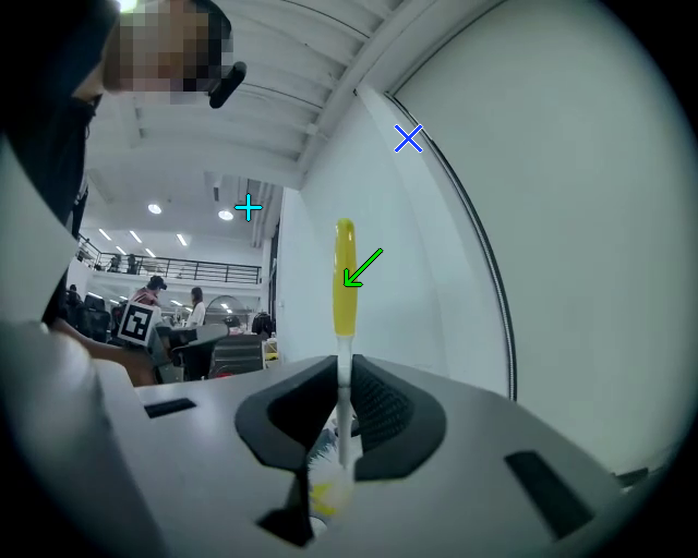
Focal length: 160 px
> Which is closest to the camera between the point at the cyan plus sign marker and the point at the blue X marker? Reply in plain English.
The point at the blue X marker is closer to the camera.
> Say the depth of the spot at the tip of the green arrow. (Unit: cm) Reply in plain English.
It's roughly 11 cm from the lens.
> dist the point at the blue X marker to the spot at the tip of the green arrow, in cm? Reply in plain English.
Looks like 65 cm.
